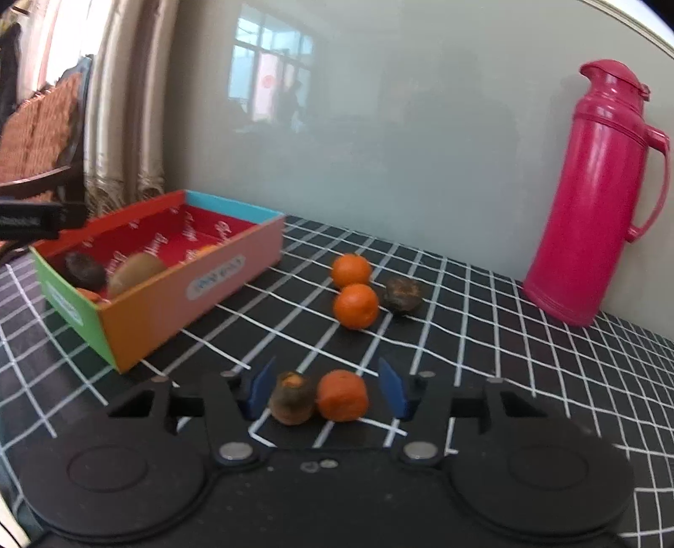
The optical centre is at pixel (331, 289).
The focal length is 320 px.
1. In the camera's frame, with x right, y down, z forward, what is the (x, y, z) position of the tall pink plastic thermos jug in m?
[0.336, -0.076, 0.302]
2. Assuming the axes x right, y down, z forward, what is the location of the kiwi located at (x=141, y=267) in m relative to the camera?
[-0.159, -0.017, 0.230]
